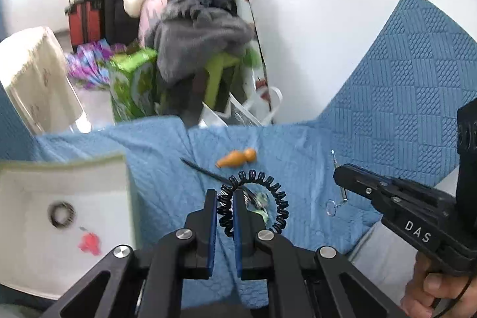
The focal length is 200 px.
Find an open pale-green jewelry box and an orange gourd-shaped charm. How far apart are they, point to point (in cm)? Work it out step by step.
Open pale-green jewelry box: at (56, 167), depth ≈ 20.0 cm
Orange gourd-shaped charm: at (235, 158), depth ≈ 36.9 cm
Offset across the image ≈ 24.6 cm
Depth offset = 36.9 − 20.0 = 16.9 cm
Straight-line distance = √(offset across the image² + depth offset²) = √(24.6² + 16.9²) = 29.8 cm
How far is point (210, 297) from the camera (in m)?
0.23
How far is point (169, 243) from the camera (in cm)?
7.1
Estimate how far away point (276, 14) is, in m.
0.69
